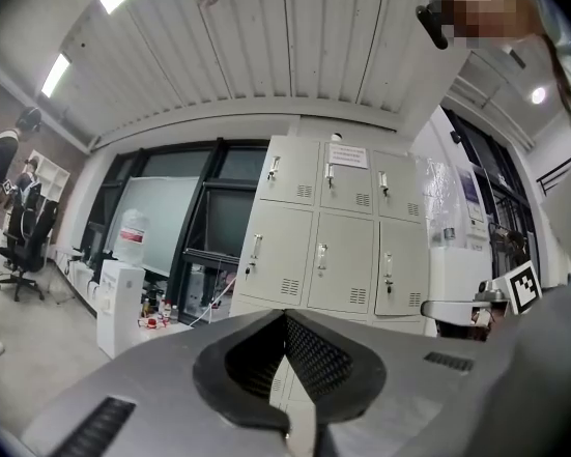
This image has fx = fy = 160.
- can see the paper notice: True.
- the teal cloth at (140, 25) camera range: Teal cloth not visible.
